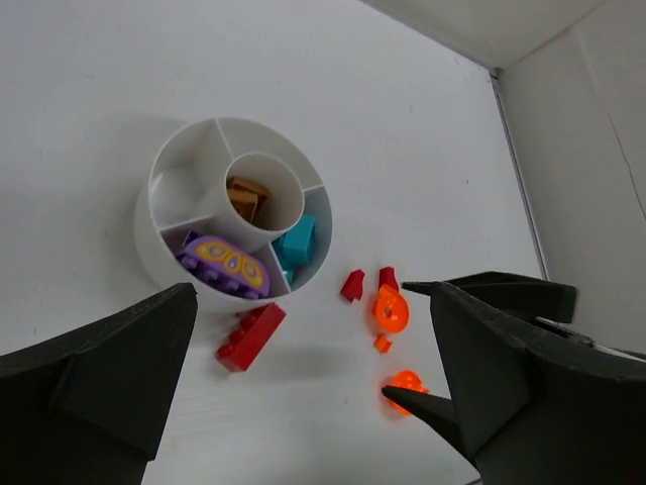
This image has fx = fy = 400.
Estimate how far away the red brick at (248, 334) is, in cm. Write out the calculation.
Actual size ≈ 2.7 cm
Opposite edges: (238, 327), (263, 345)
Size in the image = √((263 − 238)² + (345 − 327)²) = 31 px
Depth = focal length × actual size / size in the image = 400 × 2.7 / 31 = 34.8 cm
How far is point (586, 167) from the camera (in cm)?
72.2
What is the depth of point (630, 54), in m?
0.681
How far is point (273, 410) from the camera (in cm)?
35.8
